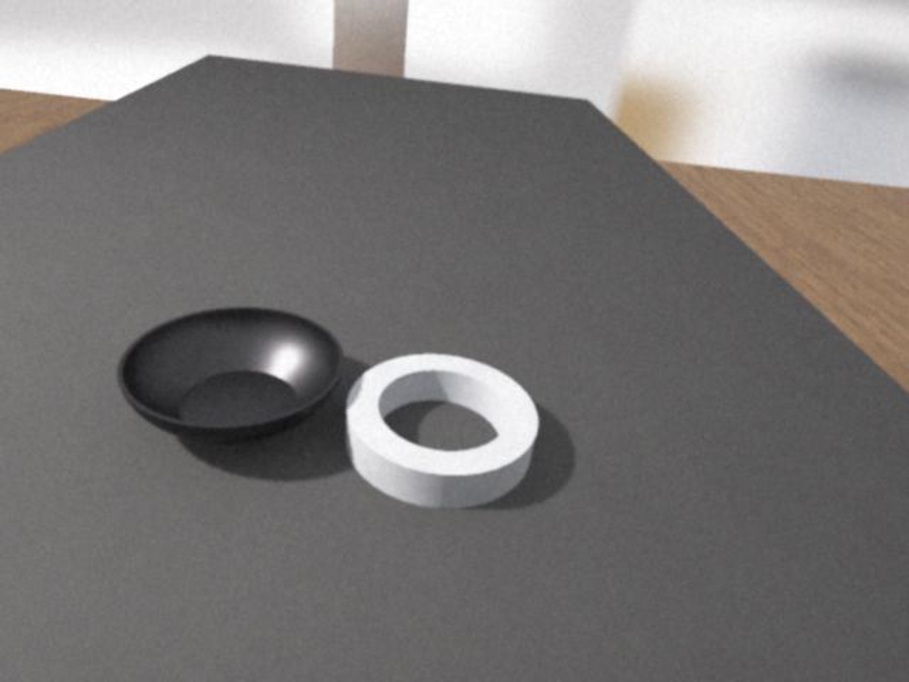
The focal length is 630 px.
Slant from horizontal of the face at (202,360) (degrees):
40°
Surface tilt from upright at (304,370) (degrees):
49°
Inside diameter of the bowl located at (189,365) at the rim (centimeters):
11.7 centimeters
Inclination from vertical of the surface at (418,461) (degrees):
89°
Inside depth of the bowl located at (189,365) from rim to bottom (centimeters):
3.2 centimeters
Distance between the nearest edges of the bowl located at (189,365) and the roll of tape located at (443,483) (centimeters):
0.8 centimeters
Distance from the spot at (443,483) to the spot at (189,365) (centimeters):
18.3 centimeters
